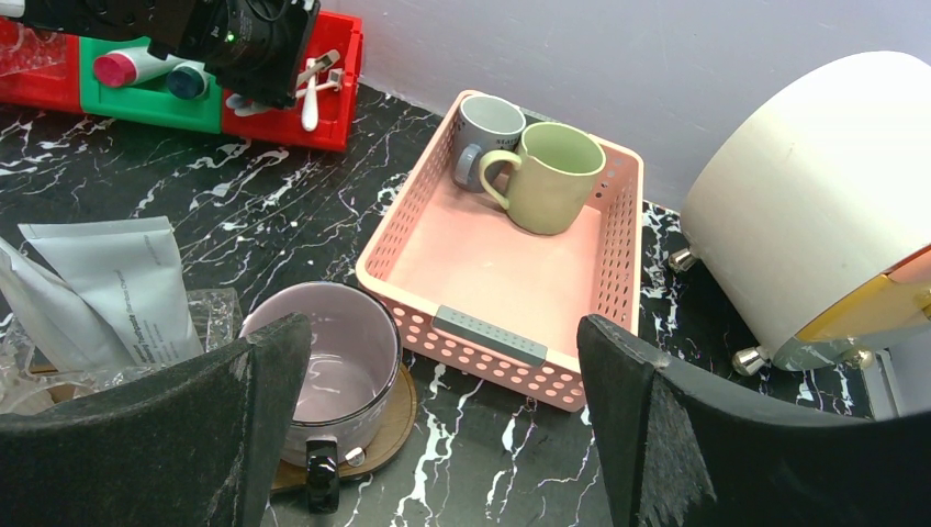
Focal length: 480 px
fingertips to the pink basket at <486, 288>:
30.4 cm
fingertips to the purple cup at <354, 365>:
19.4 cm
